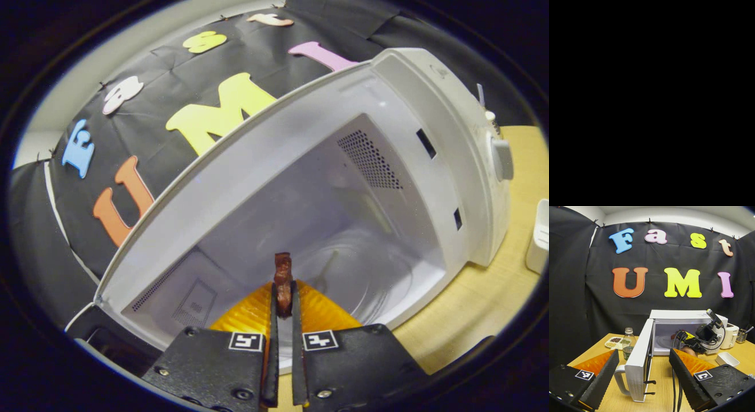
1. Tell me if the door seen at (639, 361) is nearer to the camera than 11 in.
yes
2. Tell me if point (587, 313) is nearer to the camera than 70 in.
yes
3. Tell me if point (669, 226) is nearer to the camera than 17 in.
no
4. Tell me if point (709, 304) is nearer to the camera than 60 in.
yes
